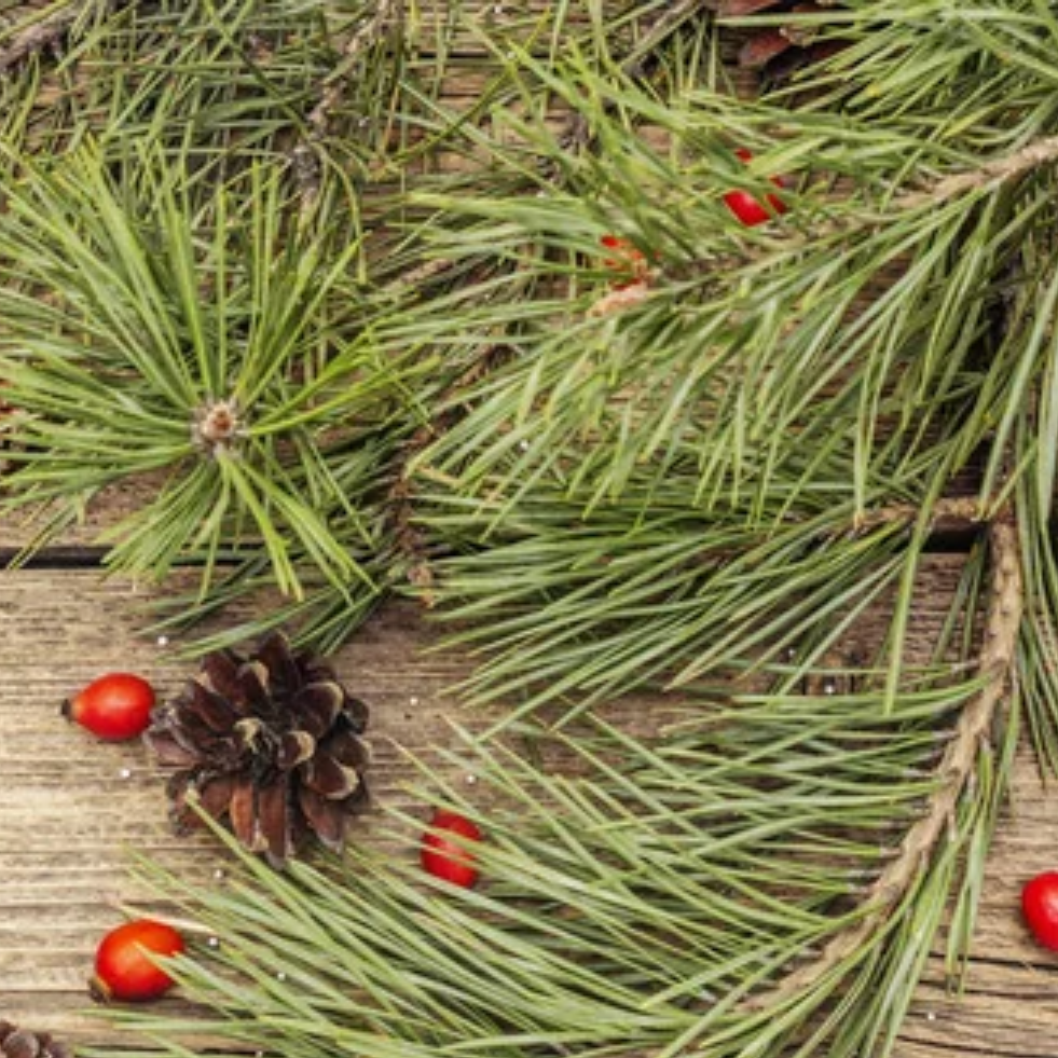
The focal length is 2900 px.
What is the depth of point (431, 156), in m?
0.60
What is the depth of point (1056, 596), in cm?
56.8
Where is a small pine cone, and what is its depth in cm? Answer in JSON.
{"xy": [266, 749], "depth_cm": 58.1}
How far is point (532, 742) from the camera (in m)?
0.60
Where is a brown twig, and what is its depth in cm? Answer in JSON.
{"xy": [943, 778], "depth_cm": 56.3}
